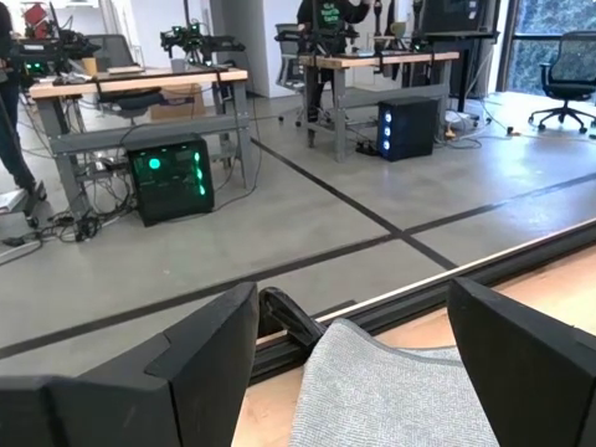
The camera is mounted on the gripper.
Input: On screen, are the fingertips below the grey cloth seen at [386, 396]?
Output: no
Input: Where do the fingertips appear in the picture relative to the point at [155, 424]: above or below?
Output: above
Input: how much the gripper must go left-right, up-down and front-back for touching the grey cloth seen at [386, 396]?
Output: right by 3.9 cm; down by 14.7 cm; forward by 12.2 cm
